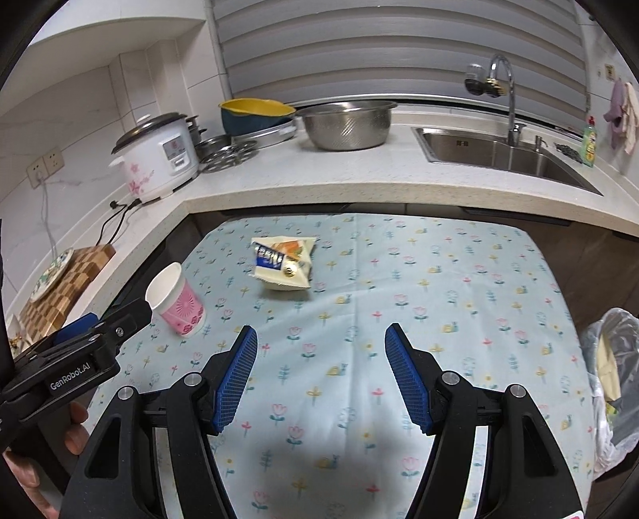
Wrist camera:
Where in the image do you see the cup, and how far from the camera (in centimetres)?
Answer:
<177, 300>, 26.7 cm
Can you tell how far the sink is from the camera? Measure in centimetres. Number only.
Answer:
65.3
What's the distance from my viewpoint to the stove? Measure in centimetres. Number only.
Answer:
No stove in view
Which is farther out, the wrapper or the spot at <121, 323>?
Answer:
wrapper
